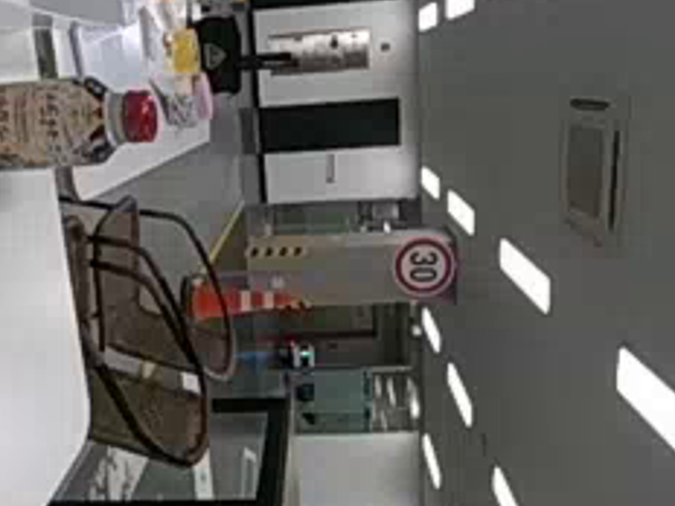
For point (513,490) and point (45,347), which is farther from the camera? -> point (513,490)
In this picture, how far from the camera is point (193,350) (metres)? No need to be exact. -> roughly 1.7 m
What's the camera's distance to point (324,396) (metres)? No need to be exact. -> roughly 8.9 m
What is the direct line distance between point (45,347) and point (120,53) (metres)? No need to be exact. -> roughly 0.7 m
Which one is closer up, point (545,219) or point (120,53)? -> point (120,53)
